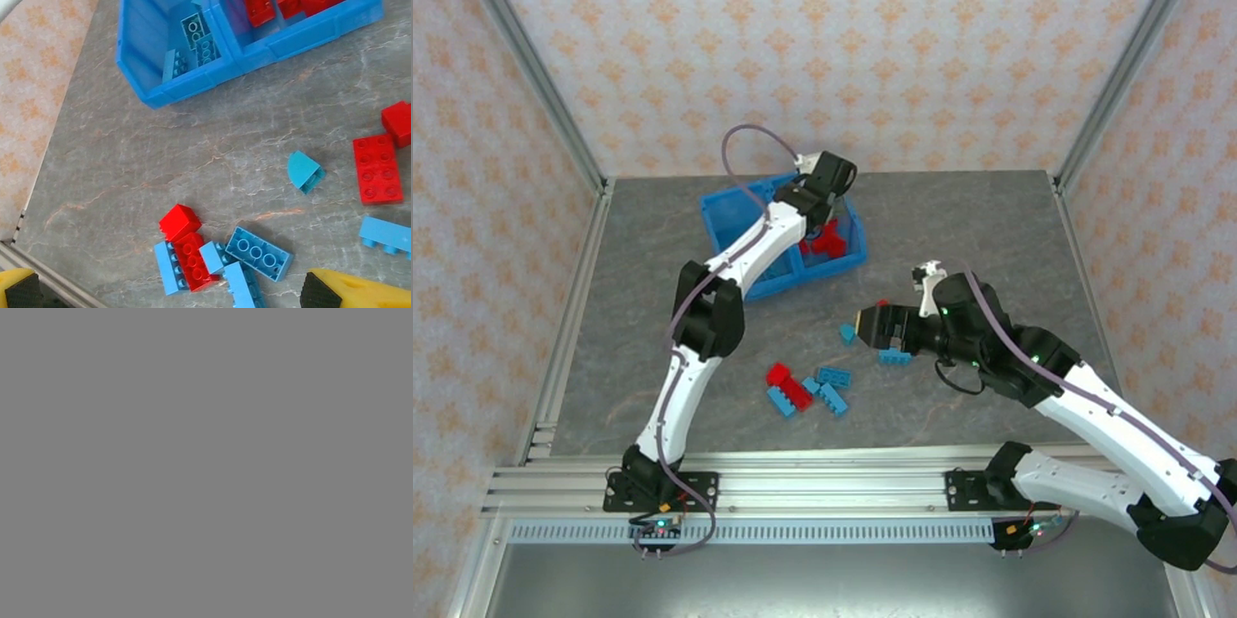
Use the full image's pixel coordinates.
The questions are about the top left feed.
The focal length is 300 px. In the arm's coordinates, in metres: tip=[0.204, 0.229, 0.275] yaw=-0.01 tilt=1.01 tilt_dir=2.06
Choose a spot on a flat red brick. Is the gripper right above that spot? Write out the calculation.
Flat red brick: at (378, 168)
Spot straight below the gripper: (334, 286)
Error right in the picture ≈ 0.059 m
Error up in the picture ≈ 0.103 m
Picture right, in the arm's axes = (cos(yaw), sin(yaw)) = (cos(-0.01), sin(-0.01)) = (1.000, -0.010)
Picture up, in the arm's axes = (-sin(yaw), cos(yaw)) = (0.010, 1.000)
Move = error right × picture right + error up × picture up = 0.059 × (1.000, -0.010) + 0.103 × (0.010, 1.000) = (0.060, 0.102) m
New position = tip + move = (0.204, 0.229) + (0.060, 0.102) = (0.264, 0.331) m
Length of the move = √(0.060² + 0.102²) = 0.118 m
Lined up (within 0.02 m)? 0.118 ≥ 0.02, so no
